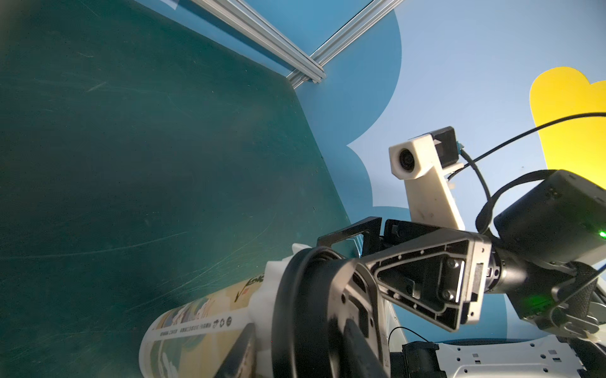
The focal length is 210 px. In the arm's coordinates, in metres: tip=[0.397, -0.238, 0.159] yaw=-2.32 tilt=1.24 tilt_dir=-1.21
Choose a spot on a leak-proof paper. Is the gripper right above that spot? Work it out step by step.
Leak-proof paper: at (271, 272)
Where the gripper would land: (300, 319)
Offset right in the picture ~ -0.009 m
Offset up in the picture ~ 0.019 m
Picture right, in the arm's axes = (cos(yaw), sin(yaw)) = (cos(-2.32), sin(-2.32)) = (-0.681, -0.732)
Picture up, in the arm's axes = (-sin(yaw), cos(yaw)) = (0.732, -0.681)
Move = offset right * picture right + offset up * picture up = -0.009 * (-0.681, -0.732) + 0.019 * (0.732, -0.681) = (0.020, -0.006) m
Target = tip + move = (0.397, -0.238) + (0.020, -0.006) = (0.417, -0.244) m
Distance to move = sqrt(0.020**2 + (-0.006)**2) = 0.021 m
Lined up (within 0.02 m)? 0.021 >= 0.02, so no
